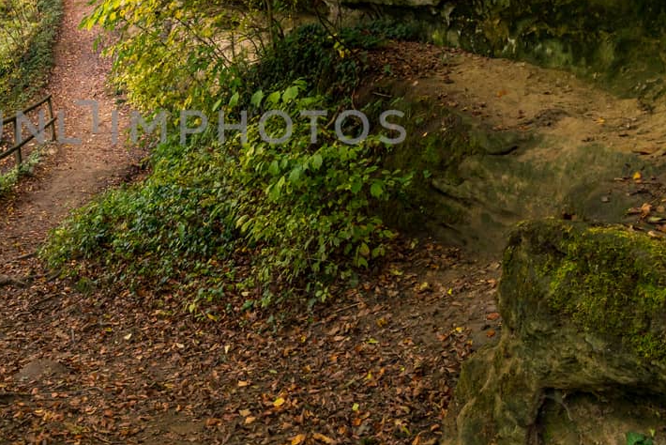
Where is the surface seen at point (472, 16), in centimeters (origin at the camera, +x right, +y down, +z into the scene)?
(159, -247, 802)

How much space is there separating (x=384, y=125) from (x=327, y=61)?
1260mm

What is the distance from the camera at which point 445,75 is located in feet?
25.2

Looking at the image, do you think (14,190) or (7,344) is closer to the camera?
(7,344)

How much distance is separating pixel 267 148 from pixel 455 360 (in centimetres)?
295

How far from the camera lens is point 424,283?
631 centimetres

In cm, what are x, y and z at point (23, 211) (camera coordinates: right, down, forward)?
(-562, -14, 1115)

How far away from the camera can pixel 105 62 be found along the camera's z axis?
18.5 metres

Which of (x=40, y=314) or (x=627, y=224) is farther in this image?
(x=40, y=314)

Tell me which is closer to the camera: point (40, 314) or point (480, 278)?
point (480, 278)

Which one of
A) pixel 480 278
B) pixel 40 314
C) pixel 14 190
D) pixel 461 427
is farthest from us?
pixel 14 190

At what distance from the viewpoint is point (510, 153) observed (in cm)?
653

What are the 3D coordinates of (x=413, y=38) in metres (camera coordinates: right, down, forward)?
(0.99, -2.39, 8.63)

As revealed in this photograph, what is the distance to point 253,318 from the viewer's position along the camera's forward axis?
6.63m

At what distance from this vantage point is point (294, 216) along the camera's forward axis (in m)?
6.84

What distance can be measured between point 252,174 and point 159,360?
228 cm

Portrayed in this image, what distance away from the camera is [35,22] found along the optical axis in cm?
1908

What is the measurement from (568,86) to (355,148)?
7.47 ft

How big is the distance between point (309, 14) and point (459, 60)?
2.87 metres

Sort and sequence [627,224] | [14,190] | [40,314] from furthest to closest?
[14,190] > [40,314] > [627,224]

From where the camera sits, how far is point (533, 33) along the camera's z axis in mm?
7478

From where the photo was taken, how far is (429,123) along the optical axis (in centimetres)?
719

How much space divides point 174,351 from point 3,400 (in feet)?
5.53
